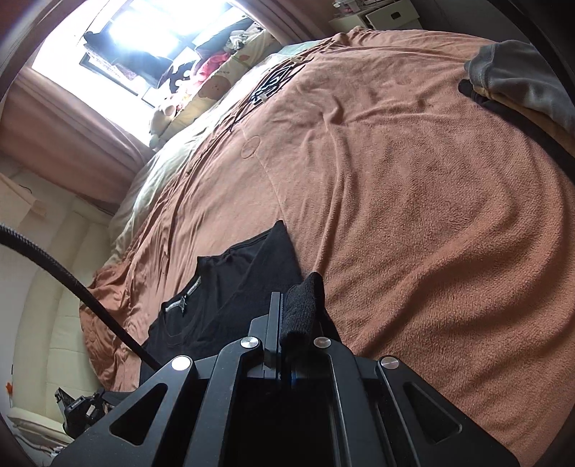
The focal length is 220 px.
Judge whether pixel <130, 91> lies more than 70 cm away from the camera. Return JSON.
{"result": true}
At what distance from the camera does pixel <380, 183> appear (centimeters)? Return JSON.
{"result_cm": 20.0}
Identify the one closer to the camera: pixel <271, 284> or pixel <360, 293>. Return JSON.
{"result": "pixel <360, 293>"}
